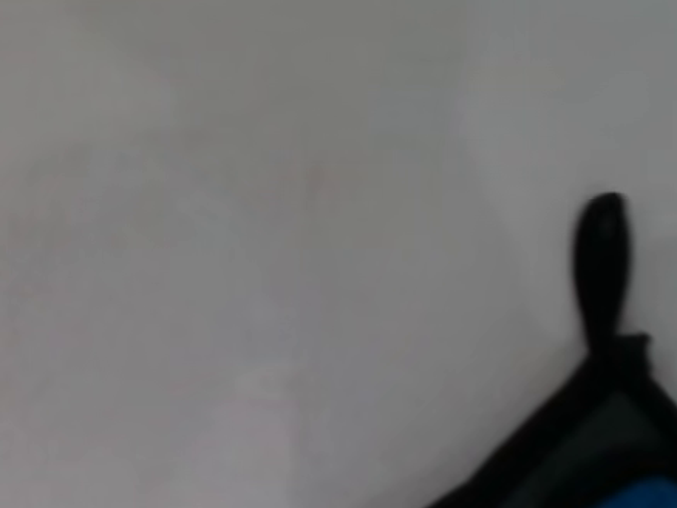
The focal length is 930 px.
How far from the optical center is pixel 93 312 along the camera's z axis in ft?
0.771

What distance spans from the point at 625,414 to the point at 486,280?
4.7 cm

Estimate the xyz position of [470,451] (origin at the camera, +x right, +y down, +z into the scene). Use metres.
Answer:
(0.032, 0.048, 0.228)

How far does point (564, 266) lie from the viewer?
9.41 inches

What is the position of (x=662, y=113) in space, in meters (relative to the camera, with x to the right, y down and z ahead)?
(0.087, -0.038, 0.248)

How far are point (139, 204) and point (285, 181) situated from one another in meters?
0.037

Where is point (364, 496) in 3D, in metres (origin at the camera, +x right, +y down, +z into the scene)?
(0.006, 0.058, 0.226)

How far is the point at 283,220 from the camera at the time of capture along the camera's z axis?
0.241 m

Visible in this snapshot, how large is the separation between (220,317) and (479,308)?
6.5 cm

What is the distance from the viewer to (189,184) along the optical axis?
24.2 cm

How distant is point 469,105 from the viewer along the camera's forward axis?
0.248 meters

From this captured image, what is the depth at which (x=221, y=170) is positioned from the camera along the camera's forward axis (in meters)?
0.243

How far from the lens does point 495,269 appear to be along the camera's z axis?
23.9 cm

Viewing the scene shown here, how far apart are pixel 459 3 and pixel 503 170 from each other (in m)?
0.049

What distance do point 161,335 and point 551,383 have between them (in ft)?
0.319

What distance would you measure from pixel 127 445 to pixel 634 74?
0.533 ft

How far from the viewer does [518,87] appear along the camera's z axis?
250mm

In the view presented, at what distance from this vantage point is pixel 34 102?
0.247 meters
